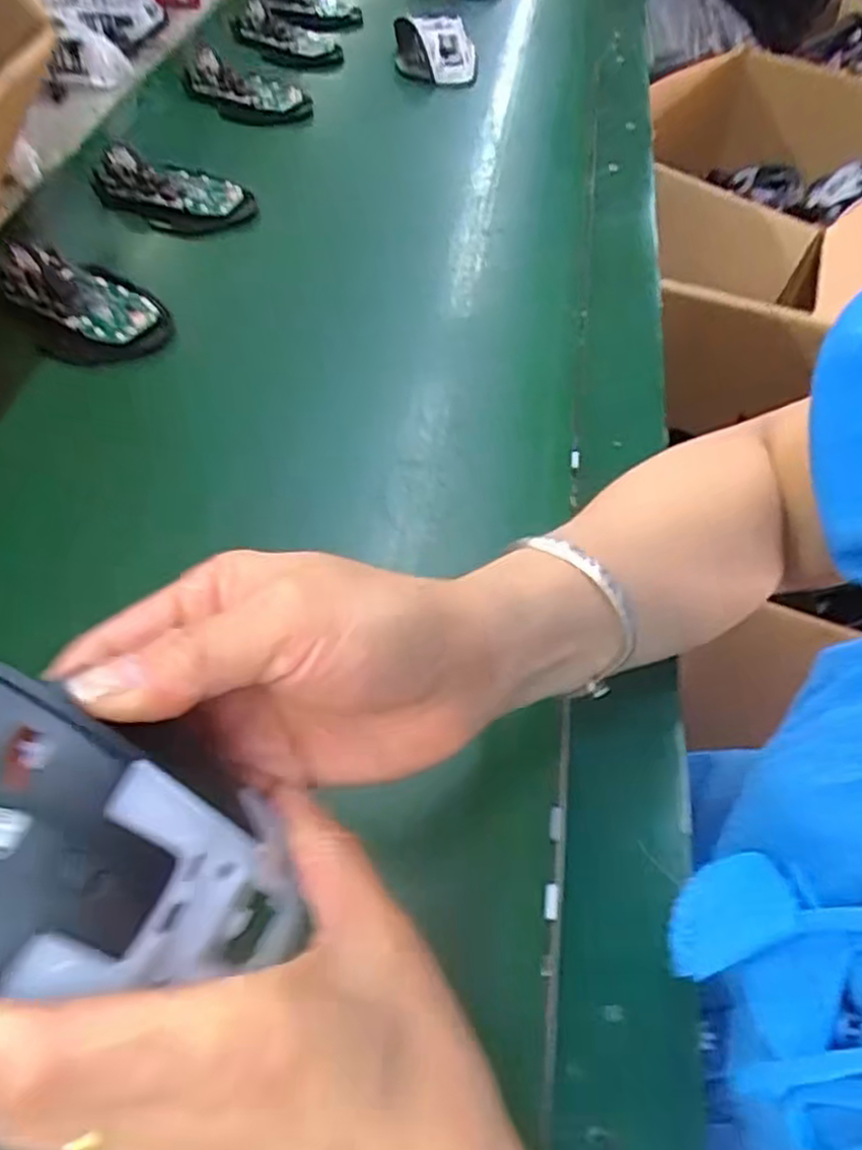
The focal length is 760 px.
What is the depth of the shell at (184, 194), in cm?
54.8
